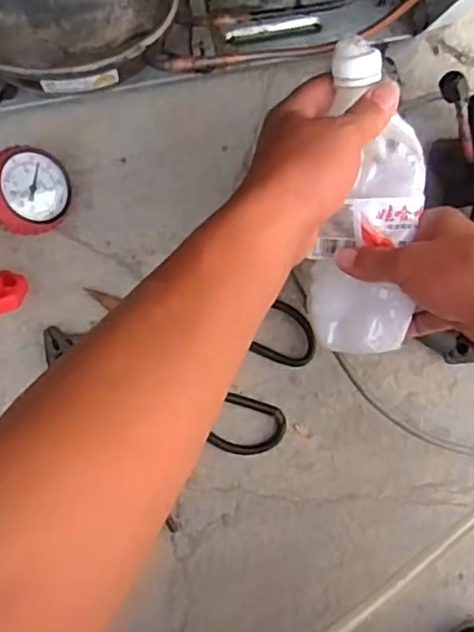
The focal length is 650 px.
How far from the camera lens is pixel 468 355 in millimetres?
572

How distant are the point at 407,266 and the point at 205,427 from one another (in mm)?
199

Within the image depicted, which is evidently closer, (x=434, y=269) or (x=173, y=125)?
(x=434, y=269)

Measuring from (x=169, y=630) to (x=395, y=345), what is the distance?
12.38 inches

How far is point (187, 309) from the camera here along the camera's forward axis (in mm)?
287

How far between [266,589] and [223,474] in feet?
0.359

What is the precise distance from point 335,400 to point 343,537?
0.123m

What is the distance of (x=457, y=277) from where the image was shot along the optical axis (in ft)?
1.297

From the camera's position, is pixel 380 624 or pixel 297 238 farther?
pixel 380 624

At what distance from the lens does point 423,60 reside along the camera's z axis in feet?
1.902

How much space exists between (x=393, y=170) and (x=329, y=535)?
0.324m

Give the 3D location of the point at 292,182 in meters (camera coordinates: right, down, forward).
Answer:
(0.031, -0.075, 0.363)

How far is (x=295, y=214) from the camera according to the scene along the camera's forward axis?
0.363 metres

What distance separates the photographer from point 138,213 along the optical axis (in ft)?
1.803

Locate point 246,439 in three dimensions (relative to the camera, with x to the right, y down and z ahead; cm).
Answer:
(0.8, 10.6, 56.8)

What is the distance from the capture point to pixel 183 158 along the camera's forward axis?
1.814 feet

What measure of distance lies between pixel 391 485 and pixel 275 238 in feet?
1.084

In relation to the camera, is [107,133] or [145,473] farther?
[107,133]

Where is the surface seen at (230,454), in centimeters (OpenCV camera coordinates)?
(-0.5, 12.0, 57.0)

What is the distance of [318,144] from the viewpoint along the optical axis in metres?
0.371

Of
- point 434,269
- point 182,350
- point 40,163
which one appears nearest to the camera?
point 182,350

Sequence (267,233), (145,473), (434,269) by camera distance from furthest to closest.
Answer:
1. (434,269)
2. (267,233)
3. (145,473)

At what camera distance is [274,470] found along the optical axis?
0.575 m
